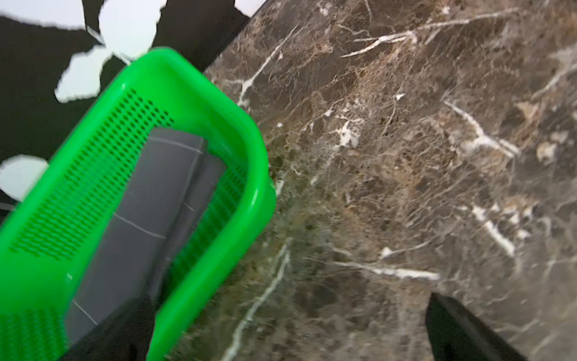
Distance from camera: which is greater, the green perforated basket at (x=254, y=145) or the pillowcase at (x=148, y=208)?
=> the pillowcase
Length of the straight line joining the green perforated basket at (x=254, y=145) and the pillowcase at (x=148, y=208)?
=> approx. 16.6 cm
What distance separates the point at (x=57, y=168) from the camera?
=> approx. 34.5 cm
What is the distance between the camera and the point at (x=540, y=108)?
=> approx. 23.2 cm
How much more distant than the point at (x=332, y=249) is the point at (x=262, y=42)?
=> approx. 11.3 cm
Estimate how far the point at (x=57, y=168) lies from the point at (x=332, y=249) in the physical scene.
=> approx. 33.1 cm
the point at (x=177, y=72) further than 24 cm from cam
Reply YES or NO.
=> YES
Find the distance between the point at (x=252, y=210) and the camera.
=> approx. 25.2 cm
